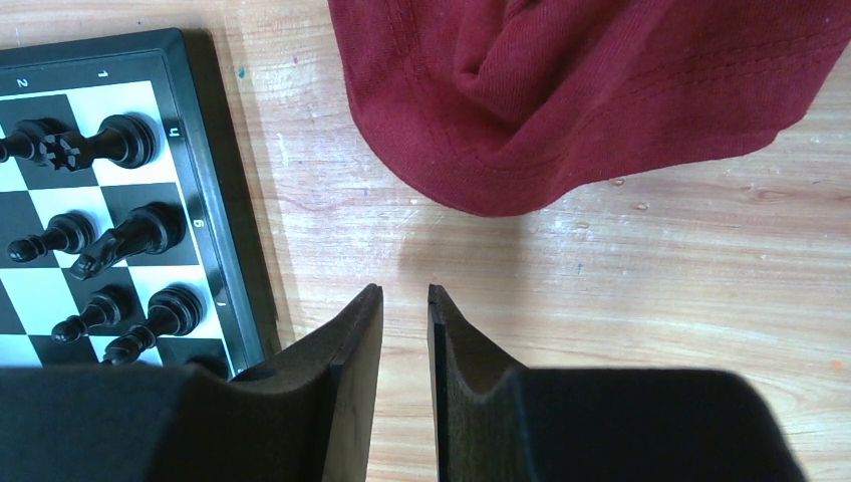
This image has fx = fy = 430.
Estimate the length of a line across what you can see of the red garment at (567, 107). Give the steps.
Actual span ≈ 12.3 cm
Edge pixels: (351, 107), (807, 107)
Span in pixels = 807 − 351 = 456 px
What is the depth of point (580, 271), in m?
0.153
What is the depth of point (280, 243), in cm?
16.9
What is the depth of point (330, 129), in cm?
14.9
